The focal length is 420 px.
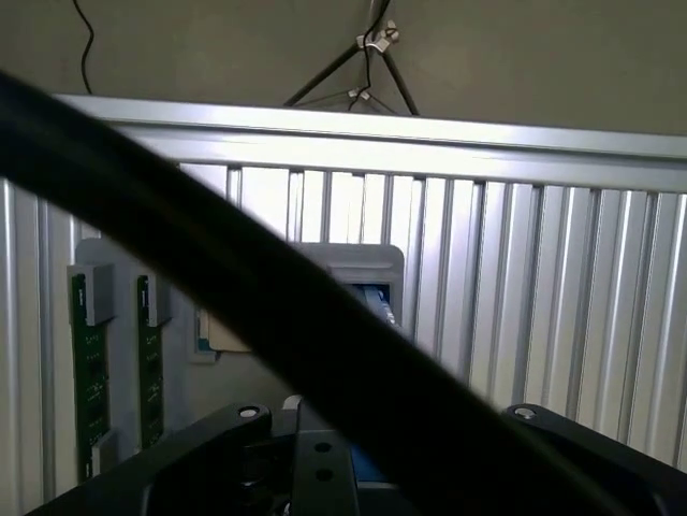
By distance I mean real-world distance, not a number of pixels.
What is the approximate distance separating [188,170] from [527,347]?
256 mm

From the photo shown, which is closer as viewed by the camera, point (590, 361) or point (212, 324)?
point (212, 324)

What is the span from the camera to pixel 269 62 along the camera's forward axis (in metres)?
1.061

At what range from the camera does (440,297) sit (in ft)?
0.931

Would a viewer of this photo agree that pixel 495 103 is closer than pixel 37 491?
No

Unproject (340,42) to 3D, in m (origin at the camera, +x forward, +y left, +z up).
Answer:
(1.065, 0.006, 0.558)

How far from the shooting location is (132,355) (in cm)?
26.7

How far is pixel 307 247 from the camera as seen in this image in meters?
0.269

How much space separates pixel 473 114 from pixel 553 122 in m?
0.219

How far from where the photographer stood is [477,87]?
3.627 feet

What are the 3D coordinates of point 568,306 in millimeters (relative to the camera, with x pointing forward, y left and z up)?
(290, -156, -31)

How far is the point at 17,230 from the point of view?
26.6 cm

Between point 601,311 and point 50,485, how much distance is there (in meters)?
0.395

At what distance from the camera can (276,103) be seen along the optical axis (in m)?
1.066

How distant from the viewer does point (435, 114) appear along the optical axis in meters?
1.103

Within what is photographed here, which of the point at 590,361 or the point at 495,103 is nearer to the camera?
the point at 590,361

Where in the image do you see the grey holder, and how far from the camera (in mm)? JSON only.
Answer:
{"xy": [348, 262], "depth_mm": 265}

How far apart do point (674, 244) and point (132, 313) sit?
367 millimetres

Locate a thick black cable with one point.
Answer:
(215, 269)
